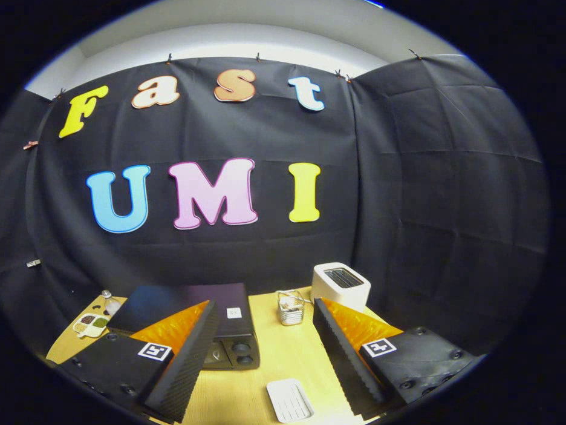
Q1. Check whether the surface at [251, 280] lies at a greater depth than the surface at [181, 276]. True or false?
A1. True

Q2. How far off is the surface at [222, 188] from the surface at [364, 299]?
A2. Approximately 71 cm

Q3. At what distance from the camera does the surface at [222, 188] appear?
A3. Approximately 80 cm

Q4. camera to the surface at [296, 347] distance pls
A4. Approximately 42 cm

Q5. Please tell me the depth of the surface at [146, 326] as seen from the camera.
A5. Approximately 26 cm

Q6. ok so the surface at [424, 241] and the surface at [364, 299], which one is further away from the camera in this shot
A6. The surface at [424, 241]

